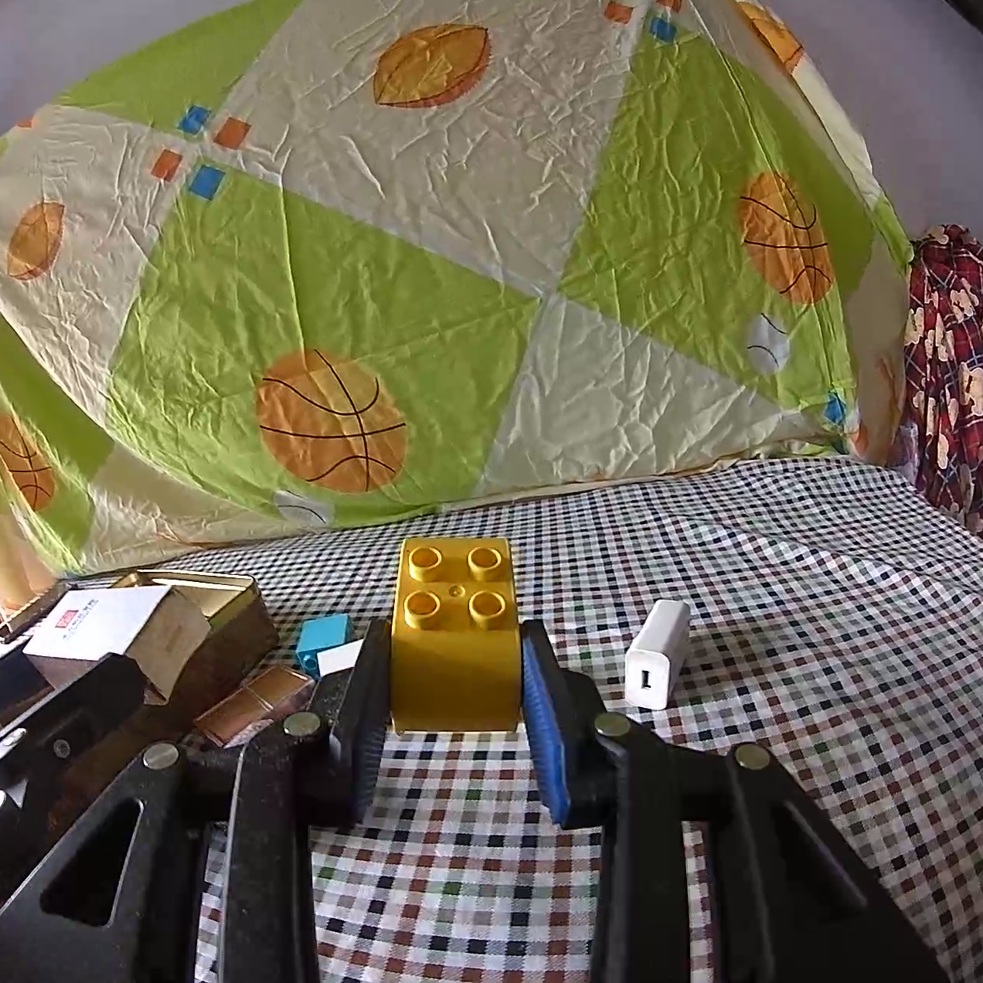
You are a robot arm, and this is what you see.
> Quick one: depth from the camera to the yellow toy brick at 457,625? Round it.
About 11 centimeters from the camera.
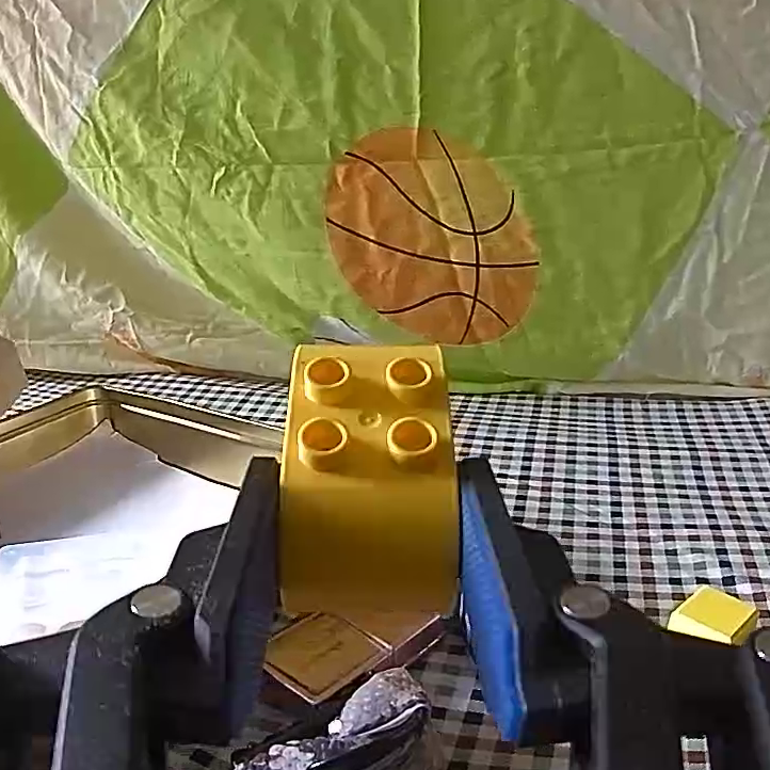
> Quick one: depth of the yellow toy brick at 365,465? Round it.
About 11 centimeters from the camera.
